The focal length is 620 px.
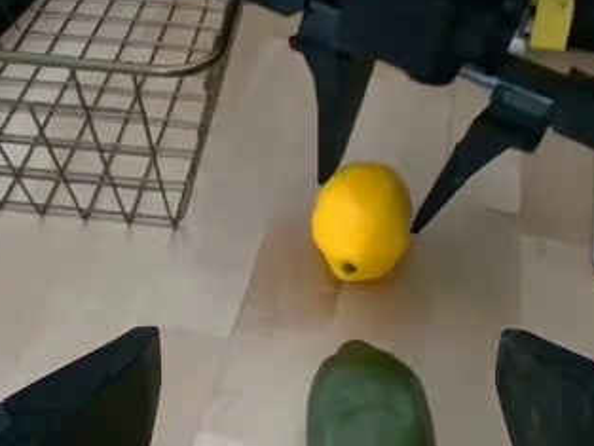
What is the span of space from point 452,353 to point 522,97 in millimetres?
125

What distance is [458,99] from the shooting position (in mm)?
432

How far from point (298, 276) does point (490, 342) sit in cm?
10.3

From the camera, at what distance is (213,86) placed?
418mm

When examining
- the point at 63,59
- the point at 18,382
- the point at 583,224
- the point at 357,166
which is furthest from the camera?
the point at 583,224

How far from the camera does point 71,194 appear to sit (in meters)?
0.33

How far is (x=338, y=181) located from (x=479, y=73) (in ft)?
0.28

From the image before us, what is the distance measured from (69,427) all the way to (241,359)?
0.736ft

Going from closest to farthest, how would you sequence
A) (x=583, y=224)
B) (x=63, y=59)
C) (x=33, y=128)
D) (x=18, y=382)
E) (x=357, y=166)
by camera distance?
1. (x=63, y=59)
2. (x=18, y=382)
3. (x=357, y=166)
4. (x=583, y=224)
5. (x=33, y=128)

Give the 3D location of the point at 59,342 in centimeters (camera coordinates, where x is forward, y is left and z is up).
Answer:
(29.4, 11.6, -5.9)

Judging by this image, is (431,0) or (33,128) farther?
(33,128)

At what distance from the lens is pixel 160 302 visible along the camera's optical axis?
1.024ft

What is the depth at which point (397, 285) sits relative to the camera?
1.071 feet

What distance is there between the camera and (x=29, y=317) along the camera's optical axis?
0.992 feet

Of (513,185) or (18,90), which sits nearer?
(513,185)

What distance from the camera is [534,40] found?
476 millimetres

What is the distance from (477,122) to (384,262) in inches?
3.23

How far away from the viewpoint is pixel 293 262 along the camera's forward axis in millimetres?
333

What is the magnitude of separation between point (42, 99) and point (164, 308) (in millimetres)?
193

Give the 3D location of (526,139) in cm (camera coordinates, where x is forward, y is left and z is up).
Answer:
(25.9, -9.5, 3.4)

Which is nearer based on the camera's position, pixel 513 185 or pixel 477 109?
pixel 513 185

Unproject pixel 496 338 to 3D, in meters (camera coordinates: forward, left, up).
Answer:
(0.307, -0.099, -0.058)

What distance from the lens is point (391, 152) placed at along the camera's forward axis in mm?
394
